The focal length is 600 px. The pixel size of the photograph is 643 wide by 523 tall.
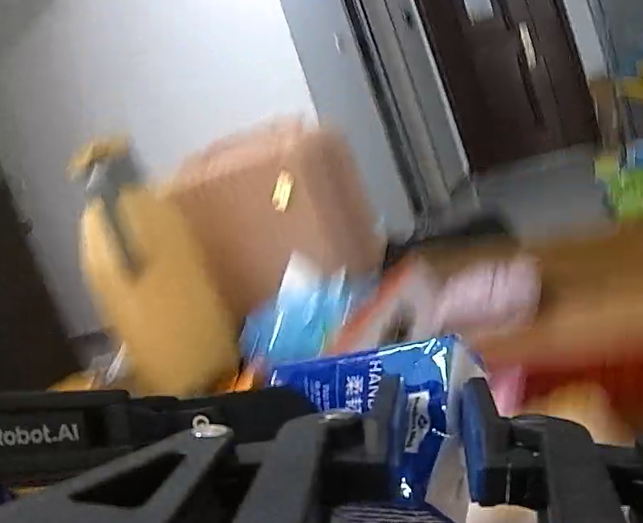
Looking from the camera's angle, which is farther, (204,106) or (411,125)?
(411,125)

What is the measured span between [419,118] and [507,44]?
107.4cm

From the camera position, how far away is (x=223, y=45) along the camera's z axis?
3.017 m

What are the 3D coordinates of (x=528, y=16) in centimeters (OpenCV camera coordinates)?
(157.5, -194.7, 422.8)

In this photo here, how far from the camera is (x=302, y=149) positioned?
69.4 centimetres

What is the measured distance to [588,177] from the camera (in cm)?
371.4

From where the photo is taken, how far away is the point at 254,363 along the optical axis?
655 mm

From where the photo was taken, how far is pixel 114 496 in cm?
7.7

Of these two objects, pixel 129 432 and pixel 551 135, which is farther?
pixel 551 135

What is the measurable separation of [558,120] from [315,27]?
7.680 ft

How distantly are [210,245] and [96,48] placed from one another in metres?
3.189

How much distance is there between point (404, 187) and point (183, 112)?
1.485m

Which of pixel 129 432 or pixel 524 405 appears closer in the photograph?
pixel 129 432

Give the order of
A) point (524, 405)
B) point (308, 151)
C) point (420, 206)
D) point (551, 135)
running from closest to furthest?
point (524, 405) < point (308, 151) < point (420, 206) < point (551, 135)

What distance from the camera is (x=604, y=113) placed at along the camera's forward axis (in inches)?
154.71

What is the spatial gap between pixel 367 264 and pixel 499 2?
4.286 m

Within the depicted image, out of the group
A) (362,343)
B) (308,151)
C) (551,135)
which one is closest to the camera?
(362,343)

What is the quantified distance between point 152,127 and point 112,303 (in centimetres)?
296.0

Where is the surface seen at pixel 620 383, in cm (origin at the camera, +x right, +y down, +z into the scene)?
(18.1, 7.7, 32.8)

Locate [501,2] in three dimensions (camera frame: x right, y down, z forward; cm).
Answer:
(136.9, -207.1, 428.6)

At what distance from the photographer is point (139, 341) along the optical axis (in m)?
0.671

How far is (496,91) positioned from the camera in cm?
456.9

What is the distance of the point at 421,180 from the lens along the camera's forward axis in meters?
4.061
